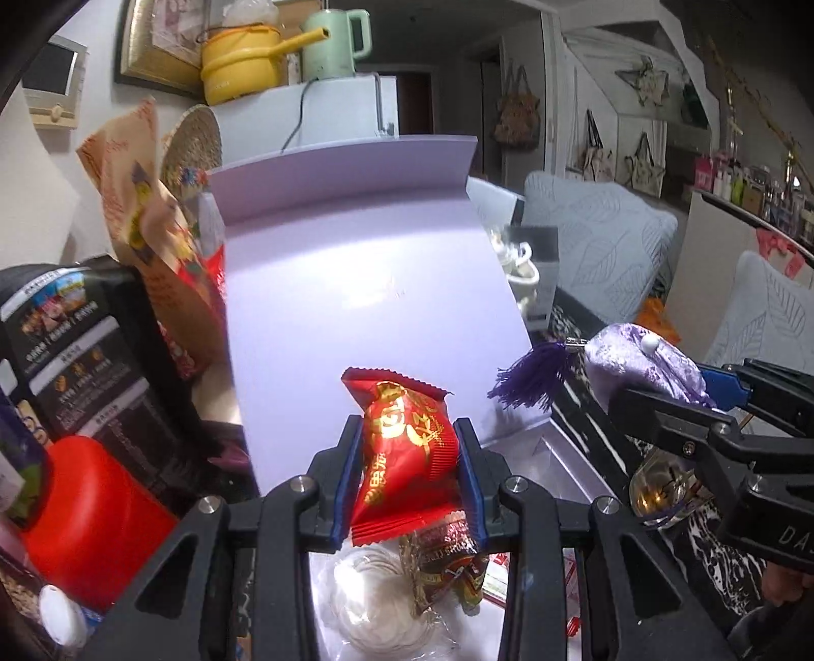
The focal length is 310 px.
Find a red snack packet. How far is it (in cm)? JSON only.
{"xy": [411, 441], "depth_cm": 9.8}
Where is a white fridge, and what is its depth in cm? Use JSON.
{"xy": [340, 109], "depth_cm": 62.9}
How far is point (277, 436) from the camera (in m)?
0.189
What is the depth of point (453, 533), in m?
0.160
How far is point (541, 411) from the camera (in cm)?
22.5
